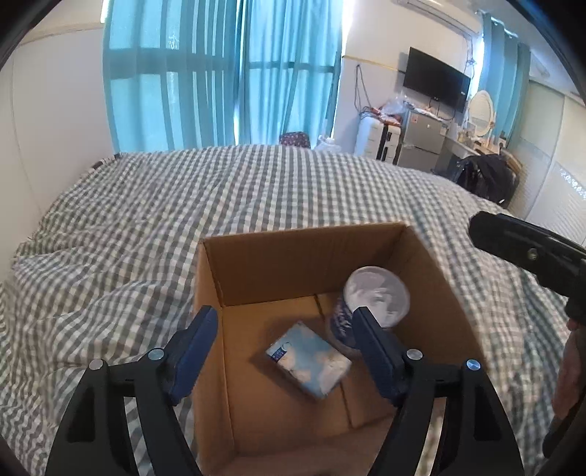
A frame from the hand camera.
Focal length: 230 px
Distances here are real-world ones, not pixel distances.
As the crow flies, the spot at pixel column 142, row 312 to the spot at pixel column 408, row 341 is 310mm.
The spot at pixel column 215, row 158 appears at a camera distance of 494mm.
Comparing how far the spot at pixel column 408, row 341 and the spot at pixel column 263, row 72 are from the camera, the nearer is the spot at pixel column 408, row 341.
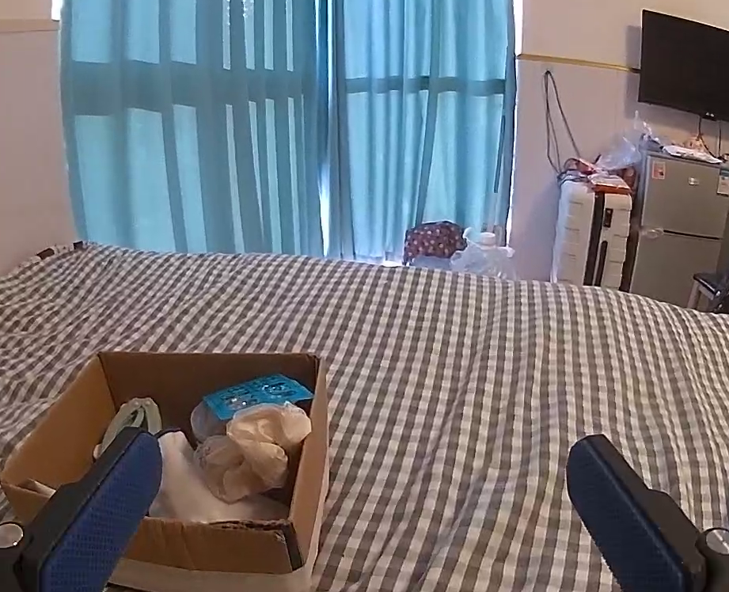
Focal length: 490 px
As the crow flies, the spot at pixel column 290, row 171 to the spot at pixel column 111, row 304 is 1458mm.
The spot at pixel column 493, row 146 appears at a camera distance of 2223mm.
Comparing how far the spot at pixel column 618, row 105 and the spot at pixel column 563, row 542 are from the camera, the nearer is the spot at pixel column 563, row 542.
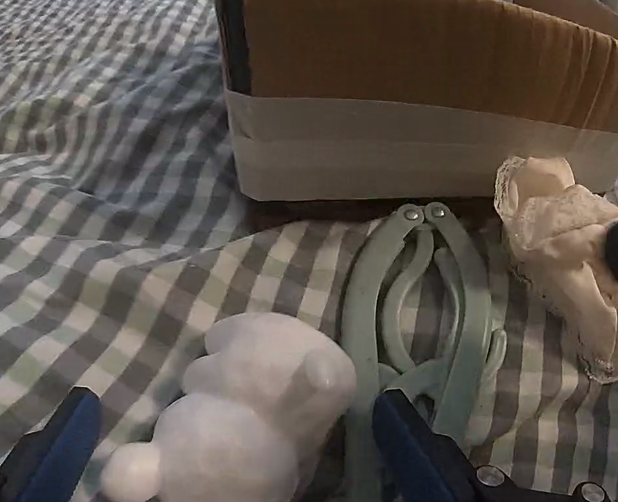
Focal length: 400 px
As the crow flies, the spot at pixel column 542, row 106 to the spot at pixel column 577, row 198 is 37mm.
The spot at pixel column 135, row 322 appears at a camera distance of 122mm.
Comparing how far the spot at pixel column 504, row 46 and the spot at pixel column 116, row 129 are from the camera, the nearer is the spot at pixel column 504, row 46.
